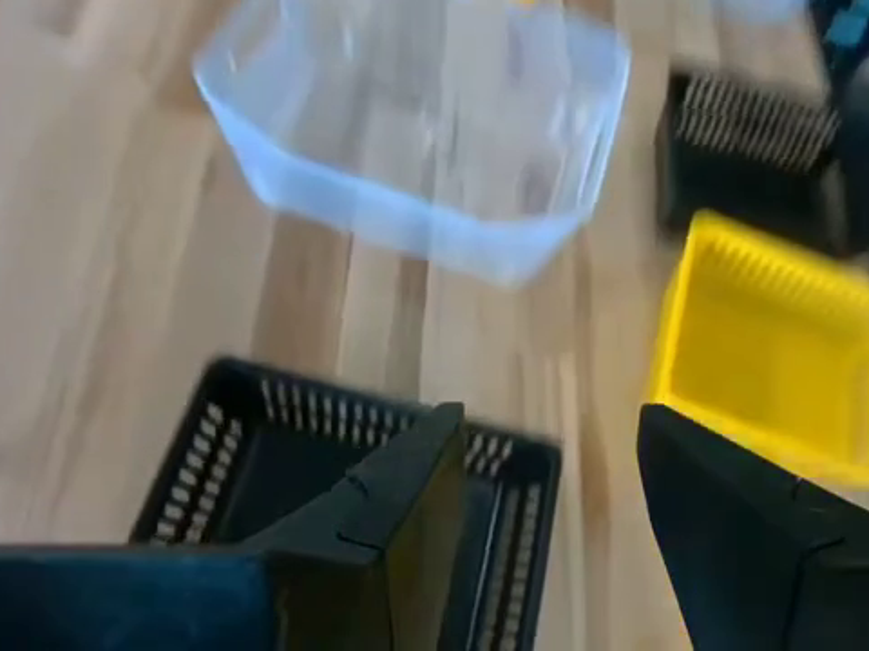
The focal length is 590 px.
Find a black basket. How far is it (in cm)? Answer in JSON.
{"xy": [752, 143], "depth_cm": 42.3}
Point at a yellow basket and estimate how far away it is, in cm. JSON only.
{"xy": [797, 360], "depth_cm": 37.5}
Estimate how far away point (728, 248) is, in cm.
33.5
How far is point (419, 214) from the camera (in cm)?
30.1
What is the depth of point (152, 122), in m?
0.341
